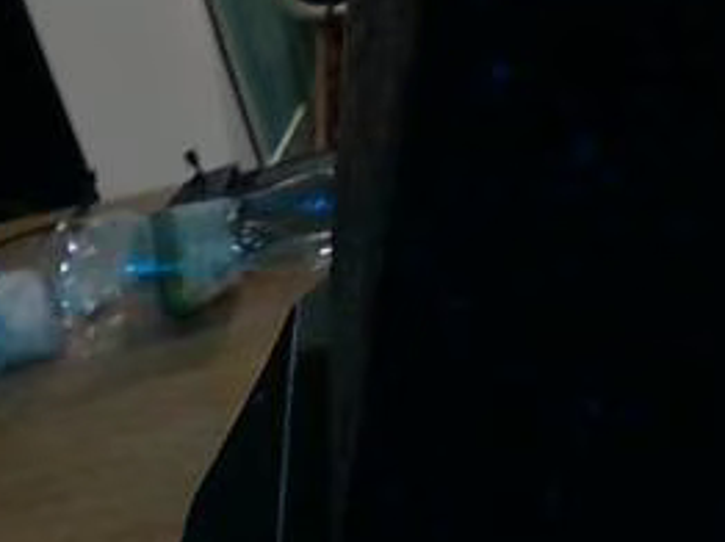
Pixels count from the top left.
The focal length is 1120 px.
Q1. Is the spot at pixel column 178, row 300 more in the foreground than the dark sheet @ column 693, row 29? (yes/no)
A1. No

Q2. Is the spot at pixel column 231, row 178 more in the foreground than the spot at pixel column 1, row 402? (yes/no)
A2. No

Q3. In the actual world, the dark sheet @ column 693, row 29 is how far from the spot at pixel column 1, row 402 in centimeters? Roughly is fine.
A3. Approximately 52 cm

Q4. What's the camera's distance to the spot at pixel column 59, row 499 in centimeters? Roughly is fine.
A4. Approximately 44 cm

